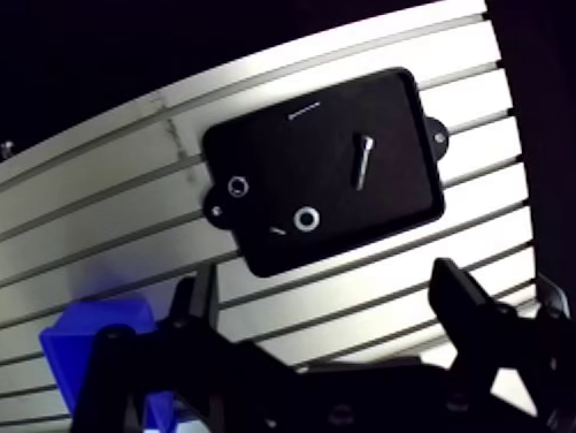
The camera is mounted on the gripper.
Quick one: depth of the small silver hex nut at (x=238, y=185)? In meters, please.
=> 0.400 meters.
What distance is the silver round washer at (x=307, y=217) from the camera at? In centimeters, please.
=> 41.6 centimeters.
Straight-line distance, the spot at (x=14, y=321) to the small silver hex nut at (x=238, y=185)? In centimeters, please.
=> 32.6 centimeters.
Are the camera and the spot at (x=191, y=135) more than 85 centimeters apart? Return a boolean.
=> False
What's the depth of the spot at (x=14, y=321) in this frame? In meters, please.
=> 0.447 meters.
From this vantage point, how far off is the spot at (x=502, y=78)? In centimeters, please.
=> 39.2 centimeters.
